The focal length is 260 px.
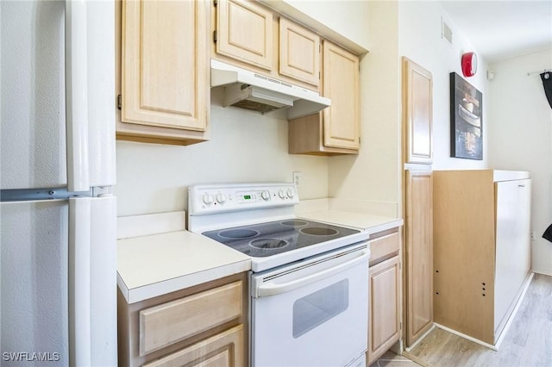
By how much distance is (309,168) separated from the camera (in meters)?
2.03

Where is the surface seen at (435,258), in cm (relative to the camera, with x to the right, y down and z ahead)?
(128, 60, 208)

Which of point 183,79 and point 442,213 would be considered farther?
point 442,213

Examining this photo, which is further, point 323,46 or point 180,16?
point 323,46

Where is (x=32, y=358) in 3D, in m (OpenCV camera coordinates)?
(-0.43, 0.31, 0.46)

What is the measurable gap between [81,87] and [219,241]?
834mm

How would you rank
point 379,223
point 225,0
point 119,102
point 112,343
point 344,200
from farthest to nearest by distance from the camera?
point 344,200 > point 379,223 > point 225,0 > point 119,102 > point 112,343

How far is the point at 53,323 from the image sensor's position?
47cm

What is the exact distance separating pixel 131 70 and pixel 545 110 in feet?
14.4

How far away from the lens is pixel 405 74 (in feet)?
5.77

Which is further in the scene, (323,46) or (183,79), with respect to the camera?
(323,46)

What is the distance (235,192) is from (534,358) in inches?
87.3

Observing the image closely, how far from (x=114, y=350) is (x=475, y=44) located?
4095mm

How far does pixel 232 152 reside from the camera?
1.58 m

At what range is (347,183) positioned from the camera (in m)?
2.02

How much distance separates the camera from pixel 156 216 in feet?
4.20

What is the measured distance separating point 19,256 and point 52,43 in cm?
38

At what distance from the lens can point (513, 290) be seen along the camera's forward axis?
220cm

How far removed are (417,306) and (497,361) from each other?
1.71ft

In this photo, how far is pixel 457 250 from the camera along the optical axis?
1.96 m

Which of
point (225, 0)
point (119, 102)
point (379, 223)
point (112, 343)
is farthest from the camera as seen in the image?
point (379, 223)

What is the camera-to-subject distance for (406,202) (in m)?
1.77

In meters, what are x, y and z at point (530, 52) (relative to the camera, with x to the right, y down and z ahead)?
(3.13, -1.62, 3.17)
